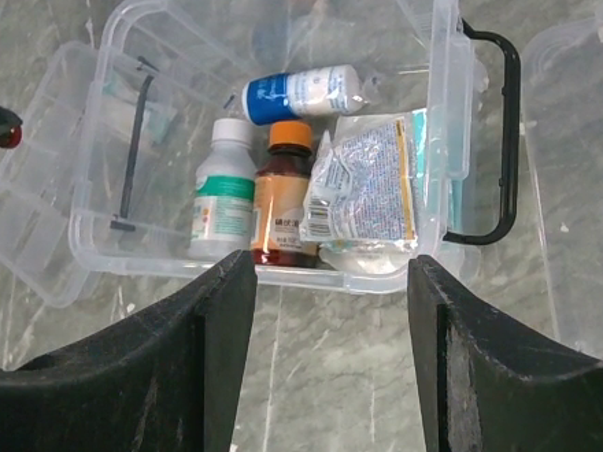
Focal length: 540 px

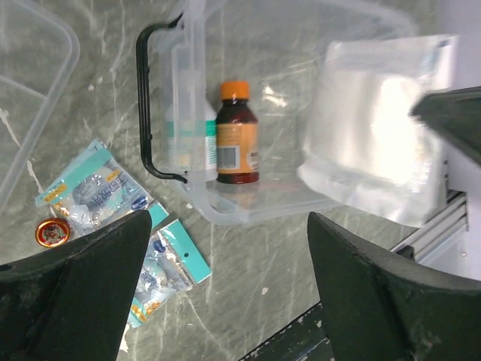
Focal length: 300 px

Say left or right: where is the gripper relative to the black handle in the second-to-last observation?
Left.

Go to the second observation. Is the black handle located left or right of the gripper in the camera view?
Left.

